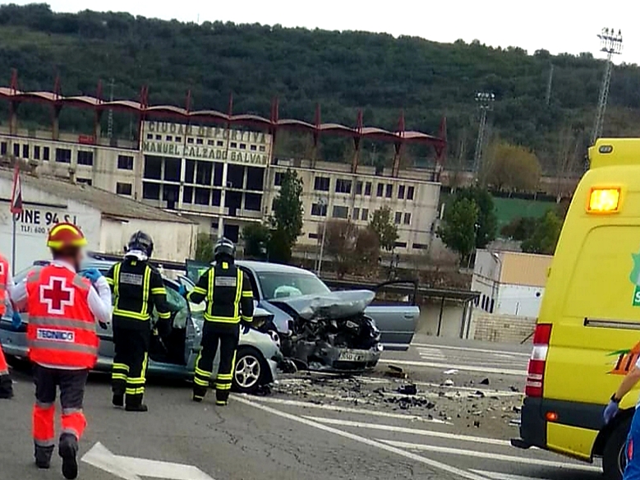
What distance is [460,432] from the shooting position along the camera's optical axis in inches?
381

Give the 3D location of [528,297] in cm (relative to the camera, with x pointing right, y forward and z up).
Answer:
(1151, 4789, -315)

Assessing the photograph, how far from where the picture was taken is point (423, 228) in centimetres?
7971

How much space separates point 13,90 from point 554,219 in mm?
46245

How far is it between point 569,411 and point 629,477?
1.14 m

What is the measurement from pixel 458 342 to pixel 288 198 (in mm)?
46994

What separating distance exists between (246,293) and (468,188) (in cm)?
6425

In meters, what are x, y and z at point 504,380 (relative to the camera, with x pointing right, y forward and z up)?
(3.20, 15.00, -2.43)

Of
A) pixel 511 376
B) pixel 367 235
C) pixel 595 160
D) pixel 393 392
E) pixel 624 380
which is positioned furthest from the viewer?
pixel 367 235

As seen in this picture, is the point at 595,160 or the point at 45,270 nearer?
the point at 45,270

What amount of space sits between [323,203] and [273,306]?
66275mm

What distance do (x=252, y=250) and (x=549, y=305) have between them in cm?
5832

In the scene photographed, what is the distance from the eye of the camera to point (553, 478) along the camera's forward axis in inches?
304

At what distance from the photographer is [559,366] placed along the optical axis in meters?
6.72

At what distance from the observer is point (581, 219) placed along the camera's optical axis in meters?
6.94

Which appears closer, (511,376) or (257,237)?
(511,376)

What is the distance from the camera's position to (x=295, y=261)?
62.5 metres

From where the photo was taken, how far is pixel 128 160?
7876 cm

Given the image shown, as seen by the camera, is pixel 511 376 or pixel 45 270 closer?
pixel 45 270

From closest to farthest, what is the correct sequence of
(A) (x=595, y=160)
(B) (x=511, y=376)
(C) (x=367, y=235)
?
(A) (x=595, y=160) → (B) (x=511, y=376) → (C) (x=367, y=235)

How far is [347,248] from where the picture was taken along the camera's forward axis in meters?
62.4

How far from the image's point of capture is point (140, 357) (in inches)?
343

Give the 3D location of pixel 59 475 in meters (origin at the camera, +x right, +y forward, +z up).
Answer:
(-1.85, 6.00, -1.67)
